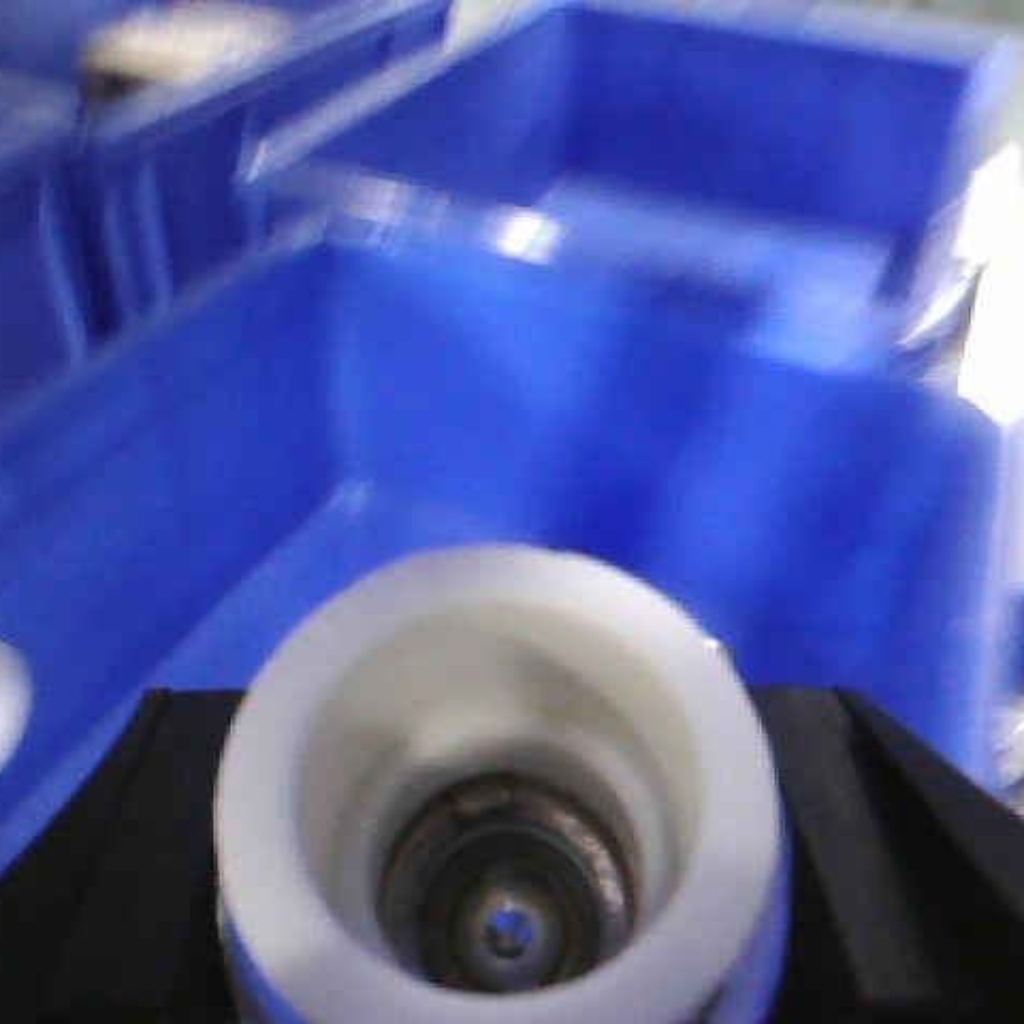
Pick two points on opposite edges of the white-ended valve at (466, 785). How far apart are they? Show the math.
True span ~ 4.6 cm
Opposite edges: (218, 785), (775, 785)
Apparent span = 775 - 218 = 557 px
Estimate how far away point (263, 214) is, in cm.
53.8
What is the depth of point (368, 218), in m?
0.500
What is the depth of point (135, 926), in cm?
7.6
